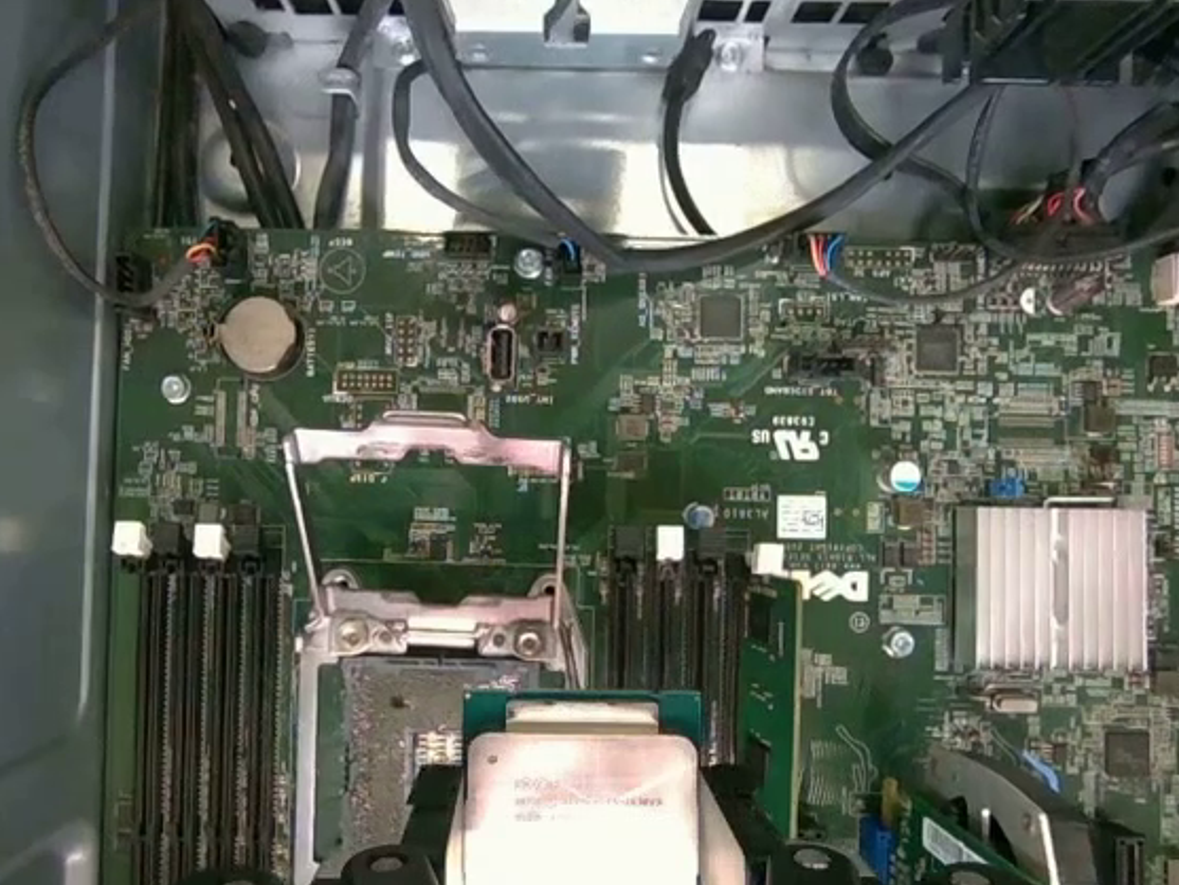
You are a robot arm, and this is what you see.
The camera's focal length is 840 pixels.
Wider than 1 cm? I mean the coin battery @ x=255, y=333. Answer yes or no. yes
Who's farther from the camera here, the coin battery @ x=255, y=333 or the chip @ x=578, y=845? the coin battery
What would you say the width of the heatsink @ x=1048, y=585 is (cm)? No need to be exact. 5 cm
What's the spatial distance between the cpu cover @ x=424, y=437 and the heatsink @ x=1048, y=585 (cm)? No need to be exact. 16 cm
